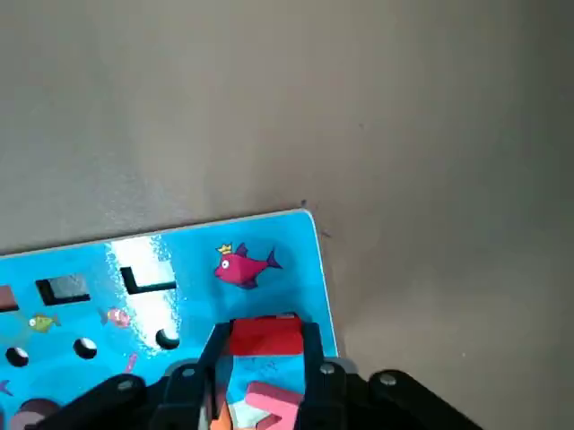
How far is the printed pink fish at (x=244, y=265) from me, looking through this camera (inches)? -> About 6.2 in.
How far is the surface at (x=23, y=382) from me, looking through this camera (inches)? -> About 7.2 in.
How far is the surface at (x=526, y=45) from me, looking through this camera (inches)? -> About 5.1 in.
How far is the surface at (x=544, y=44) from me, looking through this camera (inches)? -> About 5.1 in.
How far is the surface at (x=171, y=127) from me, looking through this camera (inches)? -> About 5.8 in.
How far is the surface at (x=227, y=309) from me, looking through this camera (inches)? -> About 6.4 in.
